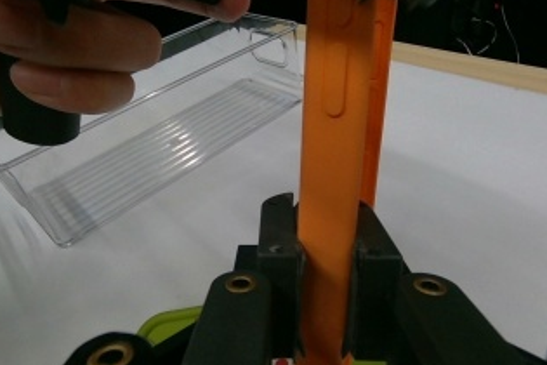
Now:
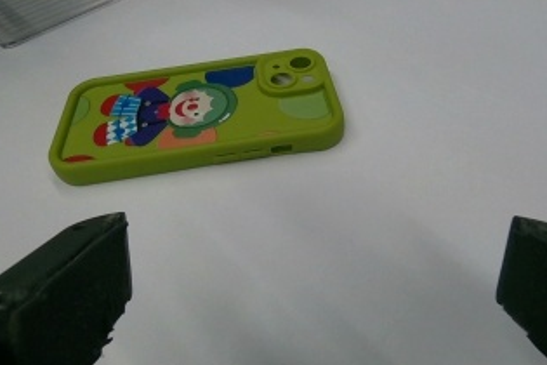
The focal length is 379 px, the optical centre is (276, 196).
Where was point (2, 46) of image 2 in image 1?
[60, 245]
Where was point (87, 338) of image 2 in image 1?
on the gripper
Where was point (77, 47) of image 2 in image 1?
[135, 244]
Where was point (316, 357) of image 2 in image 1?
out of view
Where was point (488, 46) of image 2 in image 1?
out of view
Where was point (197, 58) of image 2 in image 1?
hidden
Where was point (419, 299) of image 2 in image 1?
out of view
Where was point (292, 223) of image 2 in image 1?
out of view
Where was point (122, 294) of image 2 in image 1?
on the gripper
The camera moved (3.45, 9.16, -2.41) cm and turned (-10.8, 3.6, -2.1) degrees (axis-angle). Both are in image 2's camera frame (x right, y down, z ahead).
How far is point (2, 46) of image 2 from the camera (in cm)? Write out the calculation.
In image 1: (60, 245)
Lens distortion: small
With the camera's turn undone = (60, 245) rotated by (10.8, -3.6, 2.1) degrees = (28, 165)
Disparity in y = 165 - 46 = 119 px
Pixels from centre = 165 - 196 = -31 px
Depth = (focal length · move down - pixels from centre · move ahead) / disparity = (379 · 9.16 - (-31) · (-2.41)) / 119 = (3471.64 - 74.71) / 119 = 3396.93 / 119 = 28.5 cm
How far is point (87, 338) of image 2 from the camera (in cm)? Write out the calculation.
In image 1: it moves with the camera, so can't triangulate
Estimated depth ≈ 7.2 cm
